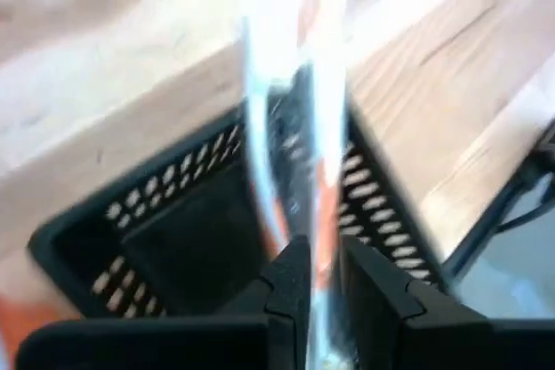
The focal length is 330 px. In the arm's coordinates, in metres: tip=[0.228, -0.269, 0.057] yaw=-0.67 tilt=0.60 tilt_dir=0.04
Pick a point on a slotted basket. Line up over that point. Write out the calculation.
Slotted basket: at (198, 226)
Going straight down, the gripper lands at: (255, 229)
Error right in the picture: about -0.028 m
Error up in the picture: about 0.003 m
Picture right, in the arm's axes = (cos(yaw), sin(yaw)) = (cos(-0.67), sin(-0.67)) = (0.784, -0.621)
Picture up, in the arm's axes = (-sin(yaw), cos(yaw)) = (0.621, 0.784)
Move = error right * picture right + error up * picture up = -0.028 * (0.784, -0.621) + 0.003 * (0.621, 0.784) = (-0.020, 0.020) m
Target = tip + move = (0.228, -0.269) + (-0.020, 0.020) = (0.208, -0.249) m
Distance to move = sqrt((-0.020)^2 + 0.020^2) = 0.028 m
Lined up already (within 0.02 m)? 0.028 >= 0.02, so no
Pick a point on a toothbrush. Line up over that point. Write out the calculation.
Toothbrush: at (290, 154)
Going straight down, the gripper lands at: (255, 229)
Error right in the picture: about -0.007 m (measured parallel to the ground, though from here the point appears right of the landing spot)
Error up in the picture: about 0.031 m
Picture right, in the arm's axes = (cos(yaw), sin(yaw)) = (cos(-0.67), sin(-0.67)) = (0.784, -0.621)
Picture up, in the arm's axes = (-sin(yaw), cos(yaw)) = (0.621, 0.784)
Move = error right * picture right + error up * picture up = -0.007 * (0.784, -0.621) + 0.031 * (0.621, 0.784) = (0.014, 0.029) m
Target = tip + move = (0.228, -0.269) + (0.014, 0.029) = (0.242, -0.240) m
Distance to move = sqrt(0.014^2 + 0.029^2) = 0.032 m
Lined up already (within 0.02 m)? 0.032 >= 0.02, so no
